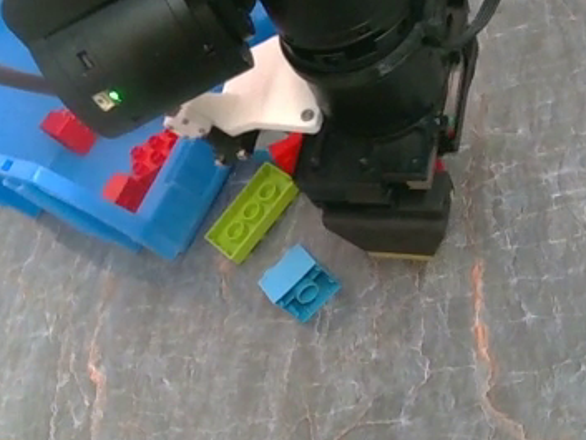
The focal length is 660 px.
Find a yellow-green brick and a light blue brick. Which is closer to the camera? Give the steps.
Yellow-green brick: at (251, 206), depth ≈ 41.7 cm
Light blue brick: at (299, 281), depth ≈ 35.5 cm
Comparison: 35.5 < 41.7
Closer: light blue brick
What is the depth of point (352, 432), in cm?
32.8
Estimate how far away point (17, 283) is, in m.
0.51
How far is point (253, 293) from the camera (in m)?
0.40
